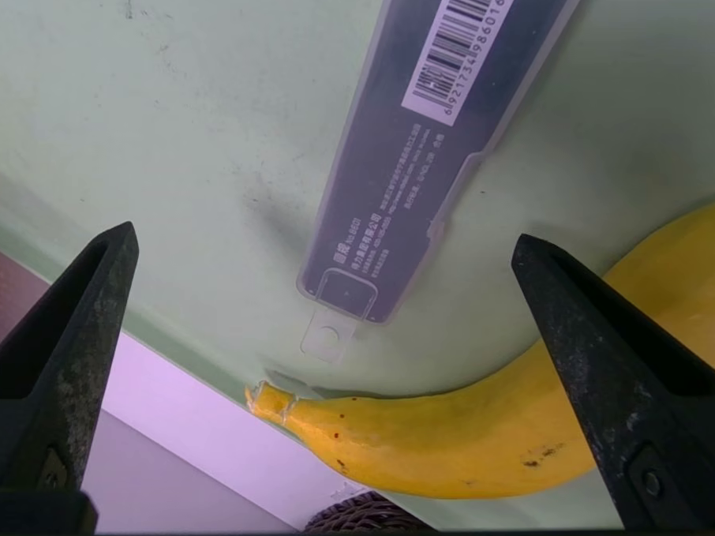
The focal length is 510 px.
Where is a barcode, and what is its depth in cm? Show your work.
Pixel: (462, 49)
Opposite edges: (432, 24), (488, 51)
Span in the image = sqrt((488 - 432)**2 + (51 - 24)**2) = 62 px
Actual span ~ 1.3 cm
Distance from the camera = focal length * actual span / span in the image = 510 * 1.3 / 62 = 10.7 cm
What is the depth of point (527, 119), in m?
0.125
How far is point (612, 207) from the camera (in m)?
0.131
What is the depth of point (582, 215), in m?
0.136
